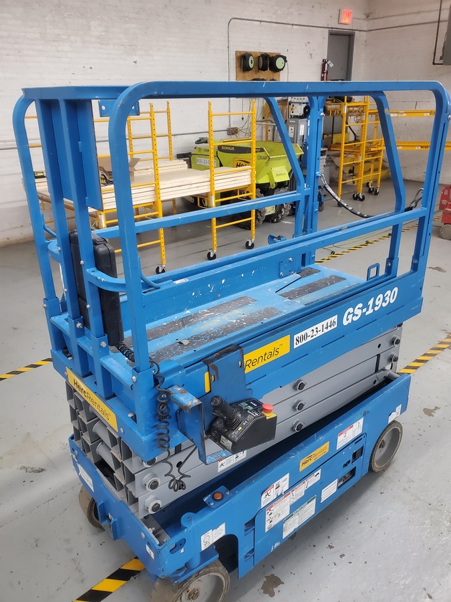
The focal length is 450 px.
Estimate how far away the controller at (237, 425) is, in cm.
146.8
